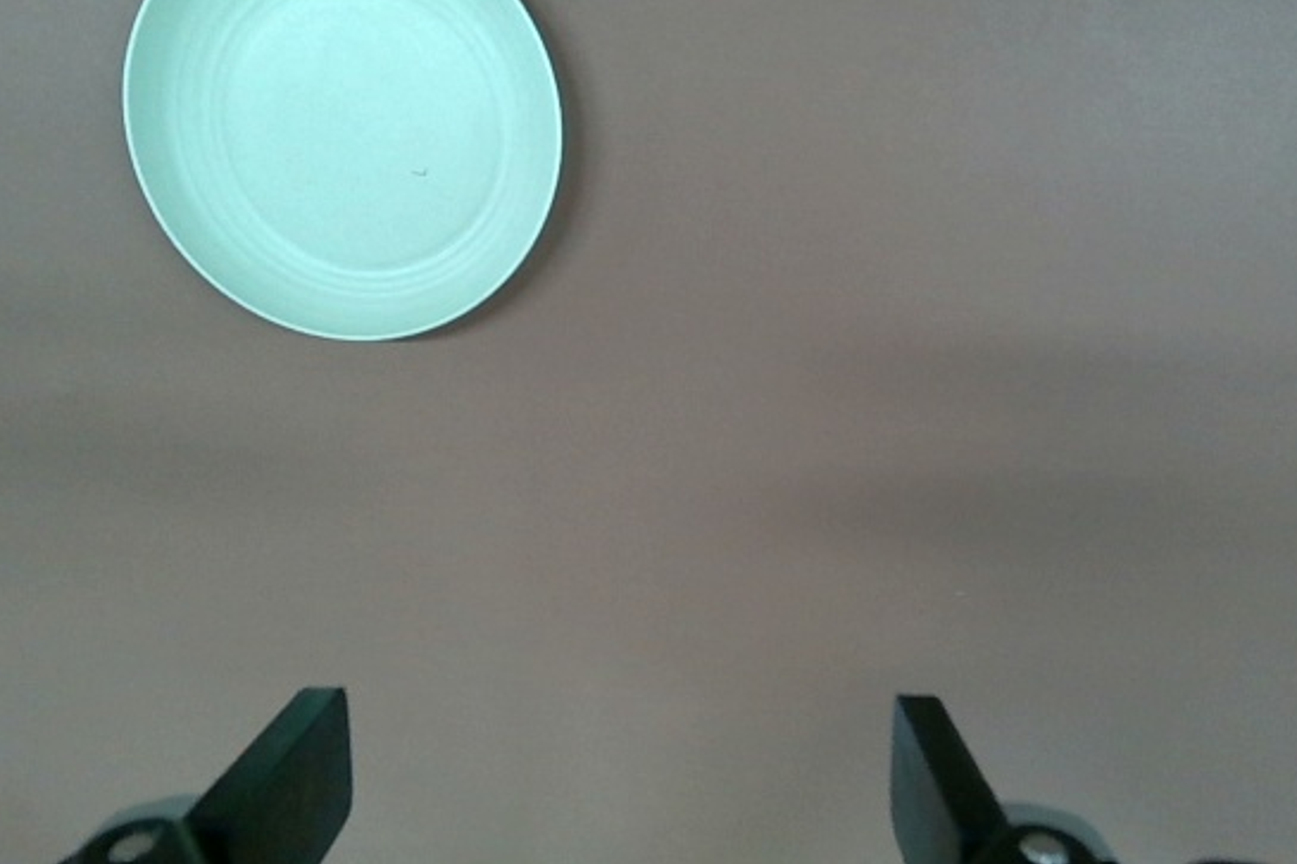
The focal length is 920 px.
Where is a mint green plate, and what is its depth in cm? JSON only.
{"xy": [343, 129], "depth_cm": 49.7}
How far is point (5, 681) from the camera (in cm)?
58.3
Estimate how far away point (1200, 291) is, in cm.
53.2
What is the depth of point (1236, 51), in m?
0.498
